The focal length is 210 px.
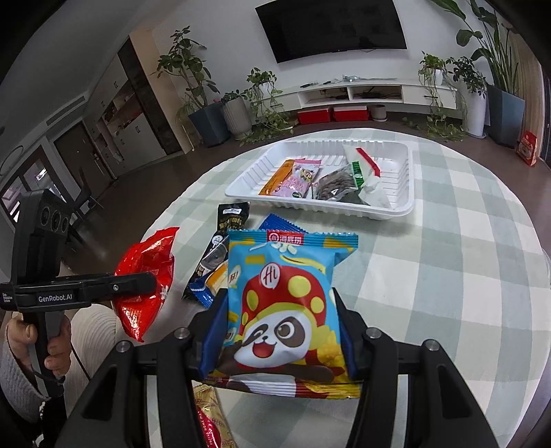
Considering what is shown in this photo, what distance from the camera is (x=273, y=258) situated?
10.1 cm

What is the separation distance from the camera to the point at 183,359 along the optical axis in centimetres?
6.2

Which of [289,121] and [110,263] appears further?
[289,121]

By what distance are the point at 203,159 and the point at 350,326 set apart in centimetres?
250.4

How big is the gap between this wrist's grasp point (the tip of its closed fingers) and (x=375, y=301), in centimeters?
9.3

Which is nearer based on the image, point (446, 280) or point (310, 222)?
point (446, 280)

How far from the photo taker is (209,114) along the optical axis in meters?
2.044

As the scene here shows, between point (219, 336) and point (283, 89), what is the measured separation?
2430 mm

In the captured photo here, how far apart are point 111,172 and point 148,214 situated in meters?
3.718

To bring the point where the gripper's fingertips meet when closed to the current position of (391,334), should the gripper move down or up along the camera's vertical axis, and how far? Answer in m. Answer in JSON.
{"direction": "down", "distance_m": 0.040}

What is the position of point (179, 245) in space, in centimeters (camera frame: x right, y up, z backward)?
(-15.6, -1.1, -31.3)

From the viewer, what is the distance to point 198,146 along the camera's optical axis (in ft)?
8.984

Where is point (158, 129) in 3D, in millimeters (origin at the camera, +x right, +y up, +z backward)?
(-1821, 1693, -2558)

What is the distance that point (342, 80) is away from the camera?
1599 mm

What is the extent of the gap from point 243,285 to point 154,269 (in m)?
0.119

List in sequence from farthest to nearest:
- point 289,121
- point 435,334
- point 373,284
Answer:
point 289,121 → point 373,284 → point 435,334

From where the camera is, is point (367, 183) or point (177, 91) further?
point (177, 91)

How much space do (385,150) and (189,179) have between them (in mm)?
2012

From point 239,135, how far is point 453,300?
2.492 metres

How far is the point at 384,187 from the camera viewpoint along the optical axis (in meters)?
0.257

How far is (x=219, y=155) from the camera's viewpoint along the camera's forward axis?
6.964ft

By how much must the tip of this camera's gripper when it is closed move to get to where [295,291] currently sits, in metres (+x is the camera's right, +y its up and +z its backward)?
(0.007, 0.013, 0.039)

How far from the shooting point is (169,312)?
0.722 ft

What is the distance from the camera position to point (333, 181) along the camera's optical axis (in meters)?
0.258

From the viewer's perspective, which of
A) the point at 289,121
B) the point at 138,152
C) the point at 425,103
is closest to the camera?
the point at 425,103

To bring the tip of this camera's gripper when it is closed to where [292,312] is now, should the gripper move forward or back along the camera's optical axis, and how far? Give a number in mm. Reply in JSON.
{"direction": "back", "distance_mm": 43}

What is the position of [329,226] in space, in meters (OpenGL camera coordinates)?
(0.061, 0.015, -0.241)
